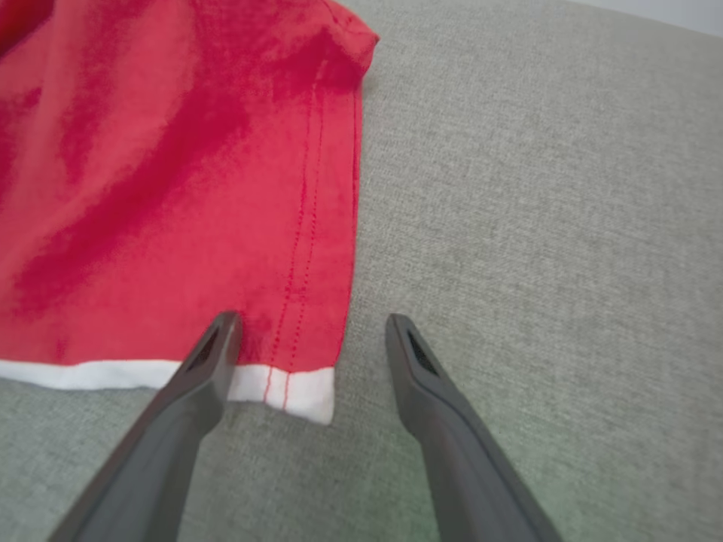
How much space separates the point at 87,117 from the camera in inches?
4.21

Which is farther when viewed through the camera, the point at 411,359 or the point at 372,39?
the point at 372,39

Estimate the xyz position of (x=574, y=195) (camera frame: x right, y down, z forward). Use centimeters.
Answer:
(7.5, -2.7, 14.1)

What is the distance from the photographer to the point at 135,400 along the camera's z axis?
9.8 centimetres

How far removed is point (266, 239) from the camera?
11.8 cm

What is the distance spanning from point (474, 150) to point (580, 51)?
103 mm

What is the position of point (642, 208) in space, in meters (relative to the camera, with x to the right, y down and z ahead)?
(0.099, -0.022, 0.141)

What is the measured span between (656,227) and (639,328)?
4.2cm

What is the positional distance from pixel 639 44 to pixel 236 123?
21.7 cm

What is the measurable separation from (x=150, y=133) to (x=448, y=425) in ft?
0.377

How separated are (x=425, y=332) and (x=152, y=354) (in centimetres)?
7.8

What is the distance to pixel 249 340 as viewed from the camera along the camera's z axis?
0.103m

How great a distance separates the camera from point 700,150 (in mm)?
162

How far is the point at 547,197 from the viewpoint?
0.456ft

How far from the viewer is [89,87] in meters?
0.106

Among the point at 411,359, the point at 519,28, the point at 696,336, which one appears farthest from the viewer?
the point at 519,28

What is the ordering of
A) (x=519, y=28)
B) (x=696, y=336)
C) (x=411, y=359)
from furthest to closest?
(x=519, y=28) > (x=696, y=336) > (x=411, y=359)

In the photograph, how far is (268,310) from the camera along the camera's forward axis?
4.21 inches

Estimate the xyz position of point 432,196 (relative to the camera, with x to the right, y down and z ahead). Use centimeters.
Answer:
(2.5, -2.6, 13.5)

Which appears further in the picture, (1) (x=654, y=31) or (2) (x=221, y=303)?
(1) (x=654, y=31)

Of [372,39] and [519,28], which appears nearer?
[372,39]

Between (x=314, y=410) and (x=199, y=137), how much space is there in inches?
3.80

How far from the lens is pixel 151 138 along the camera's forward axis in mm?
109
